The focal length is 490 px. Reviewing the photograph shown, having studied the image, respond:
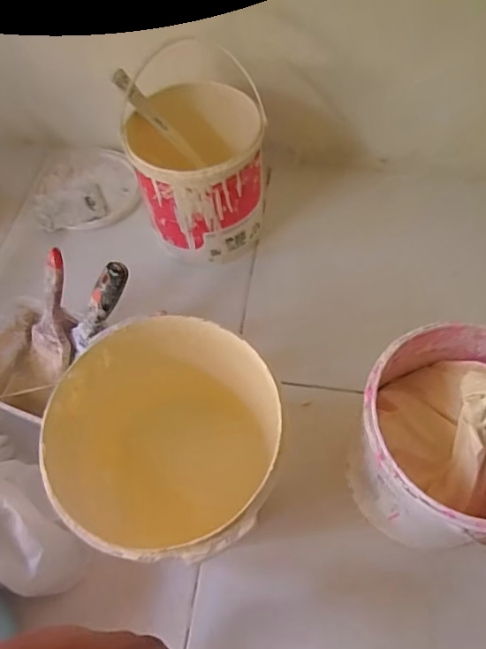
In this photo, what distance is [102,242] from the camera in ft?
2.500

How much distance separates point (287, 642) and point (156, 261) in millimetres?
514

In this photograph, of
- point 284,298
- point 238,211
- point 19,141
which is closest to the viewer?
point 238,211

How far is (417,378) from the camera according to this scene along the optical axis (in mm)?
535

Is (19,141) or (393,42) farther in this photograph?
(19,141)

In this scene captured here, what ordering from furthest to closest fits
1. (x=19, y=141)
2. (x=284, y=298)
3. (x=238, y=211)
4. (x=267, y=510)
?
(x=19, y=141), (x=284, y=298), (x=238, y=211), (x=267, y=510)

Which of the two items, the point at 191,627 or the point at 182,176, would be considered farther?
the point at 182,176

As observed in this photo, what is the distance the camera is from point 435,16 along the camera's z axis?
628mm

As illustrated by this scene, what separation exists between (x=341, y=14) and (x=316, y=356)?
0.471 m

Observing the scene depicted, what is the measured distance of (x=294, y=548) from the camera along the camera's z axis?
536 mm

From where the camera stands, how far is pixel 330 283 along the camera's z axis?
0.771 m

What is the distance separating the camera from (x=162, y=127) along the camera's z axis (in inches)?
26.13

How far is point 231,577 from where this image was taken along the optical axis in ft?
1.732

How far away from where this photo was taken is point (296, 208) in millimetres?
785

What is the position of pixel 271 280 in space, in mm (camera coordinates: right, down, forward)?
(44, -68, 765)

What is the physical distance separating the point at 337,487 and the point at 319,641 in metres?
0.152

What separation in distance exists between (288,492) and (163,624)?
19.2 centimetres

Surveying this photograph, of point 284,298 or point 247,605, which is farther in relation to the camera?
point 284,298

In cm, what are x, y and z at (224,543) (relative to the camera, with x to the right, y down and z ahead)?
(-1.4, 16.9, 38.3)

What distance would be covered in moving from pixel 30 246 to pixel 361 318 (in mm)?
517

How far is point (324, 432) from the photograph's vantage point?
1.959 ft

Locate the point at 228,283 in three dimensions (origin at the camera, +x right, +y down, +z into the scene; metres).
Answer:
(-0.021, -0.060, 0.721)

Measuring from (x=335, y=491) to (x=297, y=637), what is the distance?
0.150 m
